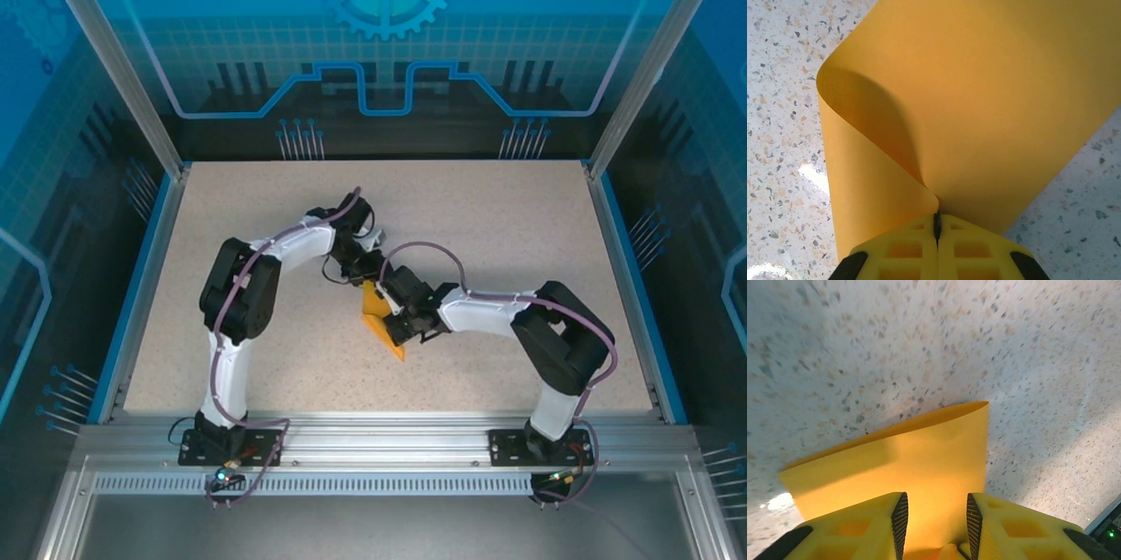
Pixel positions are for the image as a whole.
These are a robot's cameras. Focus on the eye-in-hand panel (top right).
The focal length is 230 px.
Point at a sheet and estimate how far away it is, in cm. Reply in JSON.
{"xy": [981, 99], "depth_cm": 9.0}
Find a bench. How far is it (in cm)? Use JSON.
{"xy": [776, 87], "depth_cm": 10.1}
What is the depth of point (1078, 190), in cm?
8.9
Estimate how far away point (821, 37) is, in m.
0.098
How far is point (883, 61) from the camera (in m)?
0.095
